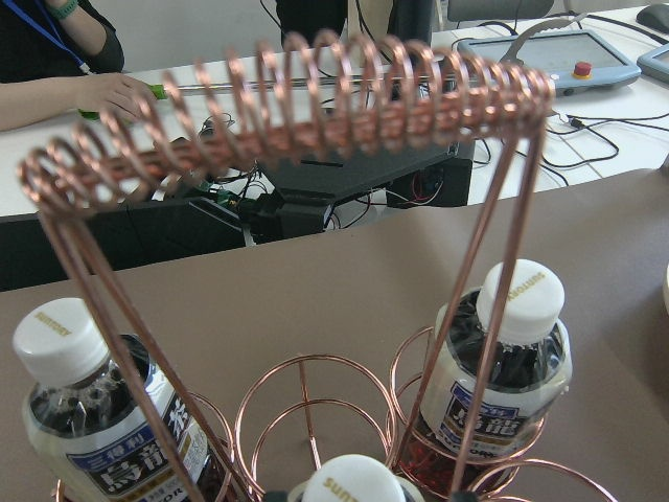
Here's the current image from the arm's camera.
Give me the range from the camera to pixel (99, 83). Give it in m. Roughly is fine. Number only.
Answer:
0.87
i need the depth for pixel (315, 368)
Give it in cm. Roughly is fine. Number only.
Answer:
41
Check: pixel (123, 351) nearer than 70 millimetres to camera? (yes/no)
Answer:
no
